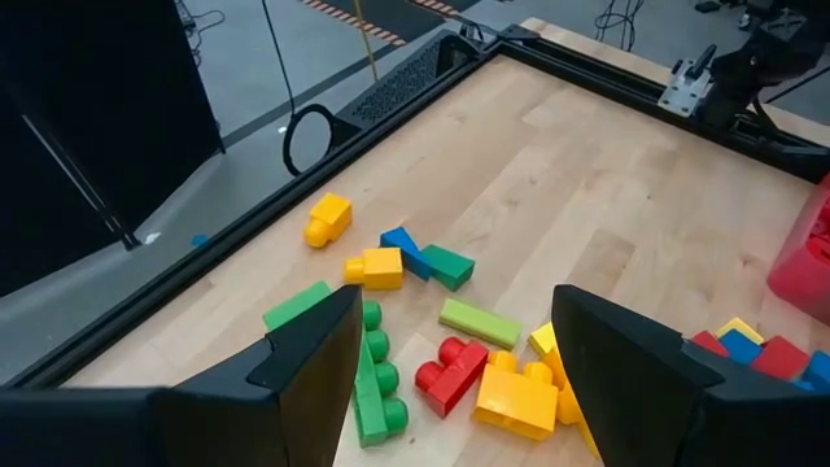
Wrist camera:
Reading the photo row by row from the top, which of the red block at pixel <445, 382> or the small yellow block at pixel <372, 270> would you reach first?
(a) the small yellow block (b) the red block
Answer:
a
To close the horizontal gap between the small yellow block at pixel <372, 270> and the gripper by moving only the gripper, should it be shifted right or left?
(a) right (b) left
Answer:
b
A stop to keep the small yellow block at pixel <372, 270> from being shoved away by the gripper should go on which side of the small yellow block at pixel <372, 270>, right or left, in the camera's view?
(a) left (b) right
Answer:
a
